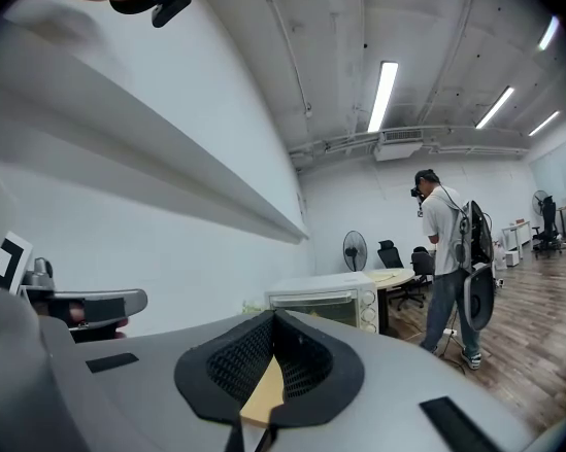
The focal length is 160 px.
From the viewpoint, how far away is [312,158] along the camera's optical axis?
3136mm

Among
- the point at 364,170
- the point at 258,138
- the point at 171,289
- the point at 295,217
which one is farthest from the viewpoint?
the point at 364,170

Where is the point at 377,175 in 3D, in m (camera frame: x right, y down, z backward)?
(2.103, -1.132, -3.132)

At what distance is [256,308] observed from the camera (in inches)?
26.79

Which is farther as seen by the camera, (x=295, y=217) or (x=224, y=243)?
(x=295, y=217)

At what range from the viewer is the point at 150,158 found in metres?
0.367

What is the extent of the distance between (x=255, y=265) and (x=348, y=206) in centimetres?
285.3

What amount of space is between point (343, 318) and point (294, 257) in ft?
5.086

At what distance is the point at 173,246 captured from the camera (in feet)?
1.380

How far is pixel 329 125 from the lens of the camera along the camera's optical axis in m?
2.447

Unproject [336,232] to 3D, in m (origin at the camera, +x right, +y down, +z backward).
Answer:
(1.129, 0.124, -3.205)

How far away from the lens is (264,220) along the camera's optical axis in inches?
50.31

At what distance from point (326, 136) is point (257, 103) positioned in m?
1.885

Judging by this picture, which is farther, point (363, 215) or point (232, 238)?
point (363, 215)

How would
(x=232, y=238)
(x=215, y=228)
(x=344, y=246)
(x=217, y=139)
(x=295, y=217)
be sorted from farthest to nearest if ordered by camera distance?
(x=344, y=246)
(x=295, y=217)
(x=232, y=238)
(x=215, y=228)
(x=217, y=139)

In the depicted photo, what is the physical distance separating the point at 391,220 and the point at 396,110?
7.104 ft

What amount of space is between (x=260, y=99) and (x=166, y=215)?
1699 millimetres

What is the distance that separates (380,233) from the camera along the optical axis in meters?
2.936

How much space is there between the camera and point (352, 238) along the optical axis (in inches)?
113.74

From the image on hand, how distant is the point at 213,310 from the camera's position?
0.522 m

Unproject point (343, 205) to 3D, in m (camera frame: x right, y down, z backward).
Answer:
(1.309, -0.450, -3.256)

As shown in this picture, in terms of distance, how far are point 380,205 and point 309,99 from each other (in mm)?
2429

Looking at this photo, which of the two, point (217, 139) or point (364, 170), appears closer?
point (217, 139)
